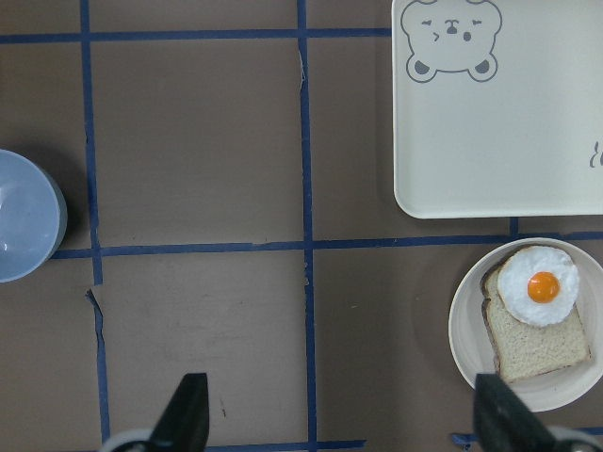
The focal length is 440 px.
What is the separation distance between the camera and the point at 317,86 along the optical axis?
49.5cm

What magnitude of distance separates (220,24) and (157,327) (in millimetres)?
352

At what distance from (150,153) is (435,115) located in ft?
1.075

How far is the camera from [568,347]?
0.499 meters

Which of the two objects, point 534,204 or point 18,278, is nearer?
point 18,278

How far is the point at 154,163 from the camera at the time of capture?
0.494 metres

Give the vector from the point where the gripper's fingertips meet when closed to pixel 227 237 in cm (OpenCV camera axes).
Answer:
(-10.2, -4.4, 34.0)

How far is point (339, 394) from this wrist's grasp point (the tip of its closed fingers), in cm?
38.1

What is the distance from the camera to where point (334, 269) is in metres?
0.506

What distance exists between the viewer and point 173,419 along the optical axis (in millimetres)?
116

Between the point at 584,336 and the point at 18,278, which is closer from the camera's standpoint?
the point at 18,278

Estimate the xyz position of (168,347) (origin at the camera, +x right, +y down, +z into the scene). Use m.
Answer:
(-0.159, 0.142, 0.505)

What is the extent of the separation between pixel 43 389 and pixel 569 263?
0.618 metres

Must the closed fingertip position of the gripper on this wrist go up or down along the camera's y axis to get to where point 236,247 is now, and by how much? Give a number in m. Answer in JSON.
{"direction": "up", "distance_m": 0.033}

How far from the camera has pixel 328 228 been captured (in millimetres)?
503

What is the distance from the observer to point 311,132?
0.497m

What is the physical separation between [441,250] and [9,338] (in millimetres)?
509

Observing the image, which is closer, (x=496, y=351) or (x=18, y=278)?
(x=18, y=278)

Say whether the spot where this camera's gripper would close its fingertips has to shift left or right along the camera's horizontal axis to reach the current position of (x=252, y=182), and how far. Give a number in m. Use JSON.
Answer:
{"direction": "left", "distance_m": 0.073}

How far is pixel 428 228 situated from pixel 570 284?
168 millimetres

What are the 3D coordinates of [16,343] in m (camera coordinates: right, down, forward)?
(-0.333, 0.136, 0.499)

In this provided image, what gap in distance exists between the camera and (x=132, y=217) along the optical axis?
496 millimetres

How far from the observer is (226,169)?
0.497 m

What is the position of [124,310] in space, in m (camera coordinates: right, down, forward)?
(-0.208, 0.098, 0.501)

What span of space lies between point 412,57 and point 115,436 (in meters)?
0.555
